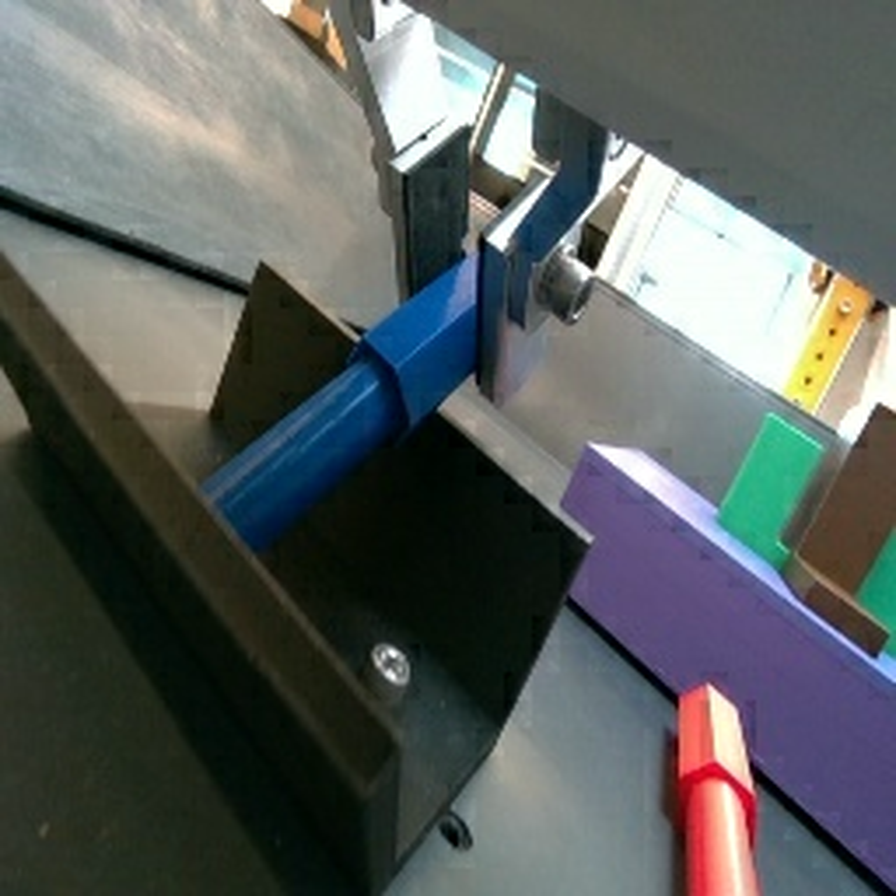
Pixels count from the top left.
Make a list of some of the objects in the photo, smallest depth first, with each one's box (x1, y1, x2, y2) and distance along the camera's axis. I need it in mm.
black metal bracket: [0, 256, 584, 892], 143 mm
red plastic peg: [679, 686, 760, 896], 154 mm
brown block: [784, 560, 889, 658], 227 mm
purple rectangular block: [564, 444, 896, 889], 232 mm
brown block: [798, 406, 896, 595], 275 mm
green block: [858, 532, 896, 654], 279 mm
green block: [718, 413, 822, 570], 300 mm
yellow perforated metal bar: [784, 273, 872, 413], 512 mm

